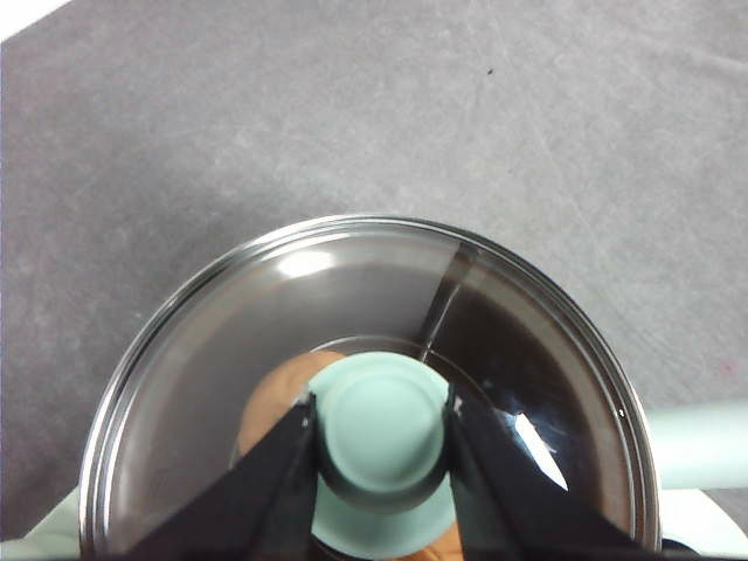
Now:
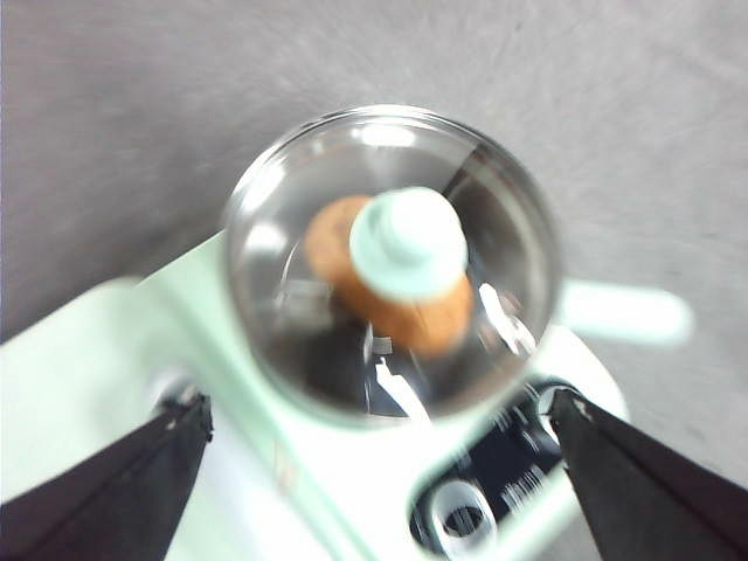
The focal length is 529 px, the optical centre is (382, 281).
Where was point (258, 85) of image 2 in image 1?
[196, 203]
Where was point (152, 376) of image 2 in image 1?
out of view
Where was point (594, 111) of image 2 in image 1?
[602, 147]
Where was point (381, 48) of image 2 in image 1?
[335, 129]
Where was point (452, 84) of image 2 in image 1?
[427, 152]
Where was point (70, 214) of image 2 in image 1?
out of view
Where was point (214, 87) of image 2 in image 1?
[143, 215]
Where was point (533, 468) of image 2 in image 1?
out of view
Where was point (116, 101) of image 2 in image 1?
[27, 257]
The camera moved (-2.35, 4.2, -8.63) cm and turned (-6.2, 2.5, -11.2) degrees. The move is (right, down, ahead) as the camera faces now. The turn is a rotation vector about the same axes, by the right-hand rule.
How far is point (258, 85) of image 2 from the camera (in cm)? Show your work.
In image 1: (196, 203)
Lens distortion: small
With the camera's turn undone = (196, 203) rotated by (6.2, -2.5, 11.2) degrees = (190, 103)
Disparity in x = 190 − 258 = -68 px
Pixels from centre = 190 − 382 = -192 px
Depth = (focal length × move right − pixels from centre × move ahead) ÷ disparity = (529 × (-2.35) − (-192) × (-8.63)) ÷ (-68) = (-1243.15 − 1656.96) ÷ (-68) = -2900.11 ÷ (-68) = 42.6 cm
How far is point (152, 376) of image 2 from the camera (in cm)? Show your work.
In image 1: out of view, so can't triangulate
Depth ≈ 26.4 cm
